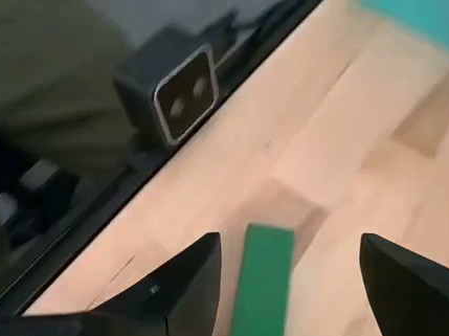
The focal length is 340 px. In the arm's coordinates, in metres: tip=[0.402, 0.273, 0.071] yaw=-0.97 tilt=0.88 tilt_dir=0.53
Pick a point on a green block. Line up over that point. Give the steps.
Green block: pixel (259, 315)
Going straight down, the gripper lands at: (279, 287)
Offset right in the picture ≈ -0.010 m
Offset up in the picture ≈ -0.013 m
Picture right, in the arm's axes = (cos(yaw), sin(yaw)) = (cos(-0.97), sin(-0.97)) = (0.565, -0.825)
Picture up, in the arm's axes = (-sin(yaw), cos(yaw)) = (0.825, 0.565)
Move = offset right × picture right + offset up × picture up = -0.010 × (0.565, -0.825) + (-0.013) × (0.825, 0.565) = (-0.016, 0.001) m
Goal = tip + move = (0.402, 0.273) + (-0.016, 0.001) = (0.386, 0.274) m
Length of the move = √((-0.016)² + 0.001²) = 0.016 m
Already lined up (within 0.02 m)? 0.016 < 0.02, so yes
